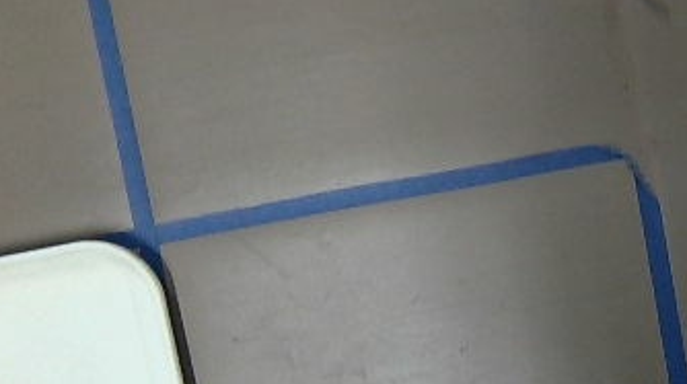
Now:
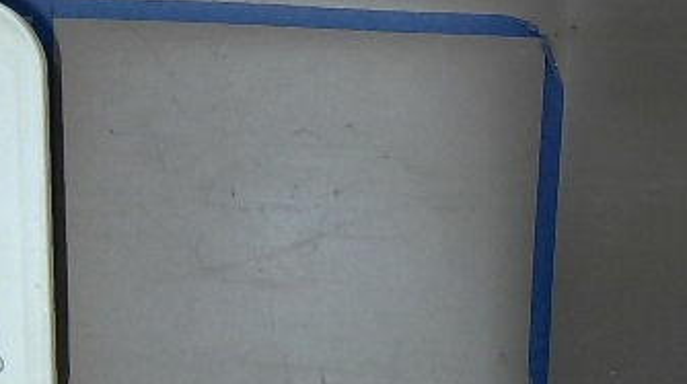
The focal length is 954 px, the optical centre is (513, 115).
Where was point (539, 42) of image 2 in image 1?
[625, 163]
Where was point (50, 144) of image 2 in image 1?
[180, 366]
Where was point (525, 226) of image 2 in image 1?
[651, 342]
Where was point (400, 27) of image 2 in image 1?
[489, 179]
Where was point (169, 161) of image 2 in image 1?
[296, 356]
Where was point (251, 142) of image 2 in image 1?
[371, 321]
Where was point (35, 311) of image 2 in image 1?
out of view
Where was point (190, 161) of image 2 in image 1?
[316, 352]
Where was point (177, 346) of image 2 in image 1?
out of view
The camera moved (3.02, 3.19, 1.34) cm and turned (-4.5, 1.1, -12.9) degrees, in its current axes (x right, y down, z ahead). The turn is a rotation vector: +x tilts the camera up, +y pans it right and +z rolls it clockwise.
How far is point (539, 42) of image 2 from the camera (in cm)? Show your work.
Match in image 1: (625, 163)
Lens distortion: small
Without the rotation = (625, 163) rotated by (4.5, -1.1, 12.9) degrees = (601, 110)
Disparity in y = 110 - 42 = 68 px
Pixels from centre = 110 - 115 = -5 px
Depth = (focal length × move down - pixels from centre × move ahead) / disparity = (954 × 3.19 - (-5) × 1.34) / 68 = (3043.26 - (-6.7)) / 68 = 3049.96 / 68 = 44.9 cm
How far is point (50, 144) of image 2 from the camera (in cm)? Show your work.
Match in image 1: (180, 366)
Lens distortion: small
Without the rotation = (180, 366) rotated by (4.5, -1.1, 12.9) degrees = (125, 208)
Disparity in x = 125 - 50 = 75 px
Pixels from centre = 125 - 513 = -388 px
Depth = (focal length × move right - pixels from centre × move ahead) / disparity = (954 × 3.02 - (-388) × 1.34) / 75 = (2881.08 - (-519.92)) / 75 = 3401 / 75 = 45.3 cm
